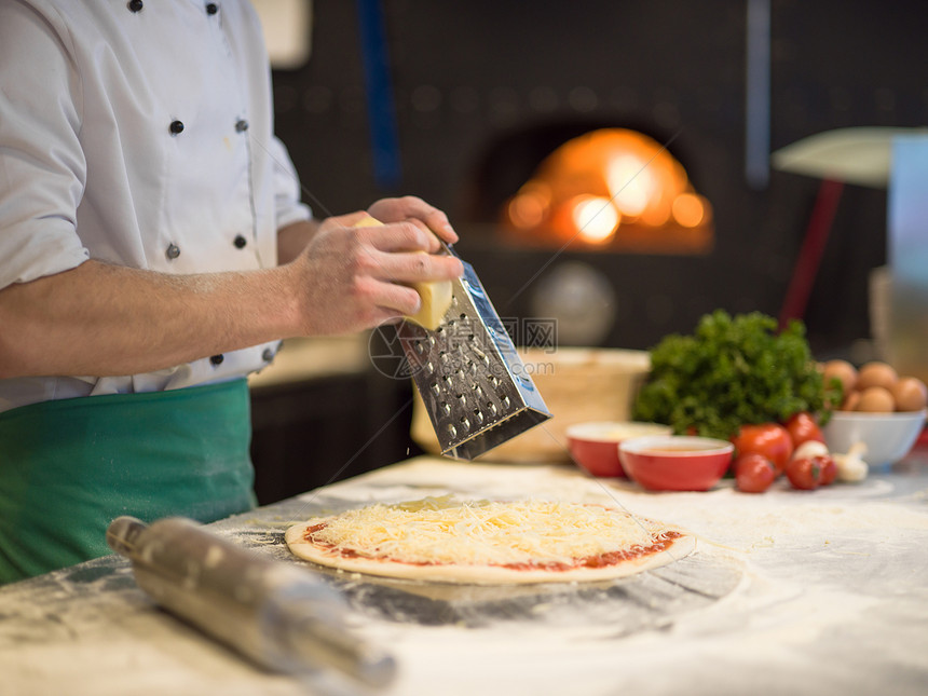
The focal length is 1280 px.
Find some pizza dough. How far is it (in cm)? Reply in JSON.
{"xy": [489, 543], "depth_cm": 104.3}
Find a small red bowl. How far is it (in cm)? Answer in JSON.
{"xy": [676, 462], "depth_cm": 126.2}
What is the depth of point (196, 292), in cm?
106.5
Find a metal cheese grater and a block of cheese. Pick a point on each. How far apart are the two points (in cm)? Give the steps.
Metal cheese grater: pixel (471, 374), depth ≈ 111.3 cm
Block of cheese: pixel (425, 291), depth ≈ 109.3 cm
Gap across the image ≈ 8.1 cm
Depth gap = 111.3 - 109.3 = 2.0 cm
Total distance = √(gap across the image² + depth gap²) = √(8.1² + 2.0²) = 8.3 cm
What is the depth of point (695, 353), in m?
1.38
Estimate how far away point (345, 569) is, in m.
1.02
